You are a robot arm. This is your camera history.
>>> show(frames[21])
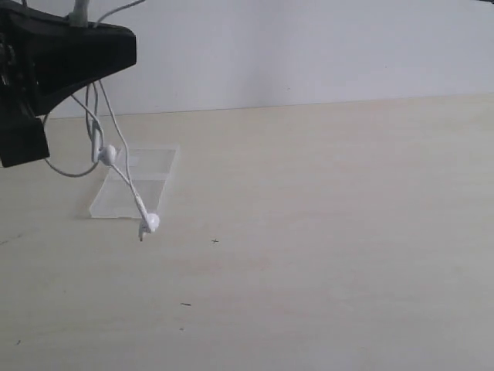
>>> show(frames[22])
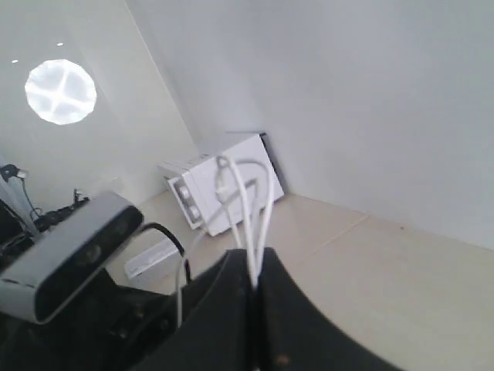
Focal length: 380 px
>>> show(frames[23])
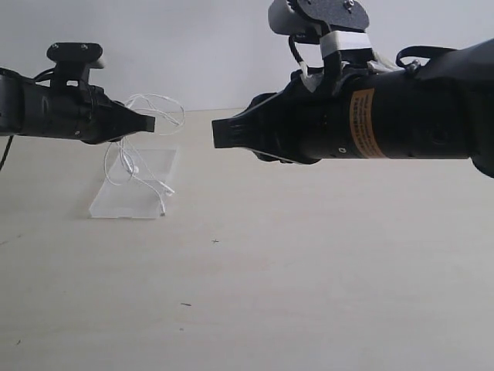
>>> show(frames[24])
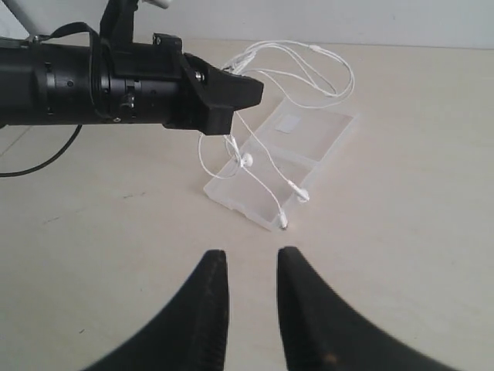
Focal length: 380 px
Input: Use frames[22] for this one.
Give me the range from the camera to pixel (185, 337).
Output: about 0.07 meters
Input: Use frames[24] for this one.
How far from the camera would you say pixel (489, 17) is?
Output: about 0.46 meters
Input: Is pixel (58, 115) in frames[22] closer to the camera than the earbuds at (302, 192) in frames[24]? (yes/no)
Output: no
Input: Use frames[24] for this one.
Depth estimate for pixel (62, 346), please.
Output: about 0.42 meters
